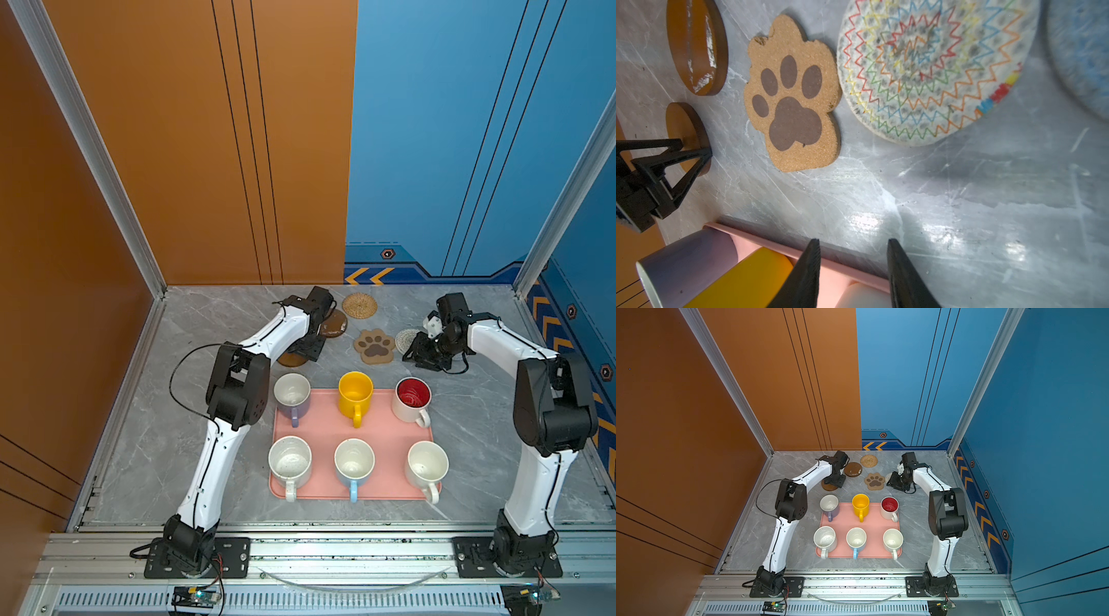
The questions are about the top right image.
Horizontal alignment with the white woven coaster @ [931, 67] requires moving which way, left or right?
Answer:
right
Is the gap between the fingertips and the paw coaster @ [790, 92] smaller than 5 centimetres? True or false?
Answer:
false
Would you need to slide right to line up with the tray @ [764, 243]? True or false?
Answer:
false
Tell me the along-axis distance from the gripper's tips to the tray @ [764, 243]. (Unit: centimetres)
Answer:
approximately 8.2 centimetres
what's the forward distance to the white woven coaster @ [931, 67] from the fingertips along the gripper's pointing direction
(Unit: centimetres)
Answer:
approximately 4.5 centimetres
